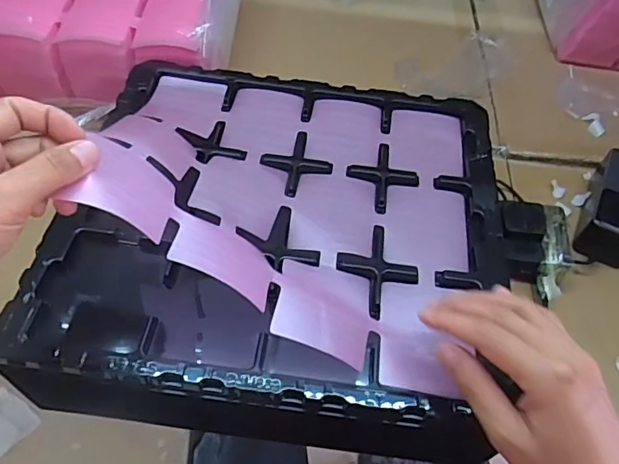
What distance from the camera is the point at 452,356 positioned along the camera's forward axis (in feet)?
1.060

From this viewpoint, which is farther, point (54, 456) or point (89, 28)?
point (54, 456)

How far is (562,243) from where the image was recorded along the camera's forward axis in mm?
512

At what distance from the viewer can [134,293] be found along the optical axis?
18.95 inches

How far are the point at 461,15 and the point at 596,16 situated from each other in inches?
7.84

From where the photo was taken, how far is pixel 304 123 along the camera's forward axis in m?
0.518

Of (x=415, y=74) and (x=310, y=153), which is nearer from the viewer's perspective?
(x=310, y=153)

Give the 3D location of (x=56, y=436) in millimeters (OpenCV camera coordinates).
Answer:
(-532, 431, 1081)

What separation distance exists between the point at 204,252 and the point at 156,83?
0.905 ft

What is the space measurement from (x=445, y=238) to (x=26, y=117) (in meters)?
0.326

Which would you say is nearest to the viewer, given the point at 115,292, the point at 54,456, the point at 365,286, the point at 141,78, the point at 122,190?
the point at 122,190

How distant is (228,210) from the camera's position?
0.418 meters

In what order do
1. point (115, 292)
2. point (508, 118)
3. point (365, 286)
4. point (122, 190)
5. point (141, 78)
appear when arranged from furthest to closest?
point (508, 118)
point (141, 78)
point (115, 292)
point (365, 286)
point (122, 190)

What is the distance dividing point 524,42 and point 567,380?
0.622 m

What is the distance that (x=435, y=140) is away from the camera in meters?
0.517

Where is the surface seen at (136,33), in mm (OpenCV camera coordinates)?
(-186, -214, 553)

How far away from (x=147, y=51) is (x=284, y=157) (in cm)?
20.6

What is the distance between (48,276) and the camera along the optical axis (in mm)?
390

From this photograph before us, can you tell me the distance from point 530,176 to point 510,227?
0.156m

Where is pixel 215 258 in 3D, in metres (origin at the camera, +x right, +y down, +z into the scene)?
(-0.062, 0.018, 0.340)

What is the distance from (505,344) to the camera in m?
0.299

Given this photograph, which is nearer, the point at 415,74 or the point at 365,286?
the point at 365,286

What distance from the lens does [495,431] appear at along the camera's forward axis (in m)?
0.298
